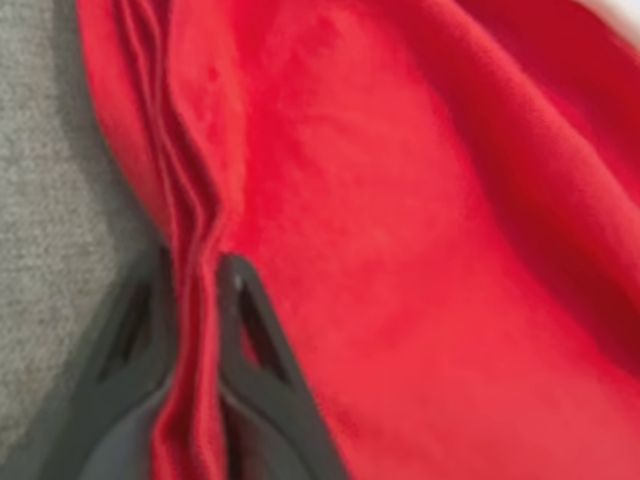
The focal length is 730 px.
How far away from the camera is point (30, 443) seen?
0.08 m

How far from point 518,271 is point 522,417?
1.28 inches

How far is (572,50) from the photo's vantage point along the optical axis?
178 millimetres

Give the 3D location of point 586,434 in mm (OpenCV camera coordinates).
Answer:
(43, 32, 128)

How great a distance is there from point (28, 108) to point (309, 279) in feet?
0.16

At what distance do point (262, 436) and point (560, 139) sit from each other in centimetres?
9.8

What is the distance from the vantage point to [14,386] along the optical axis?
0.263ft

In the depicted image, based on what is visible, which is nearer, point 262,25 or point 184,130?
point 184,130

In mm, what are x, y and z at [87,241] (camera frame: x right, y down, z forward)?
(-31, 0, 93)

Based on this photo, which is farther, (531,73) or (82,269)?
(531,73)

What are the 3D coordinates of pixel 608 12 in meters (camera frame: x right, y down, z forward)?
(0.064, -0.051, 0.177)

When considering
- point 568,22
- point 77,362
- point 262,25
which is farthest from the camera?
point 568,22

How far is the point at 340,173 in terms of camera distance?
123 millimetres

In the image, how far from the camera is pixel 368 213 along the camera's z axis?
0.12 meters

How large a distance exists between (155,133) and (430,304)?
0.177 feet

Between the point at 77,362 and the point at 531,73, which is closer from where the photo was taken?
the point at 77,362

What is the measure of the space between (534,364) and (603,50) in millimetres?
83

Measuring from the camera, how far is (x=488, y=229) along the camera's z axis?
0.14 metres

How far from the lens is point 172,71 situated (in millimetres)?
105

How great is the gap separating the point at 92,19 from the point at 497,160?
82 mm

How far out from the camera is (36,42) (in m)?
0.10

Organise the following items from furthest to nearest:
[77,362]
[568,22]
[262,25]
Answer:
1. [568,22]
2. [262,25]
3. [77,362]

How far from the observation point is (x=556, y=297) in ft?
0.49
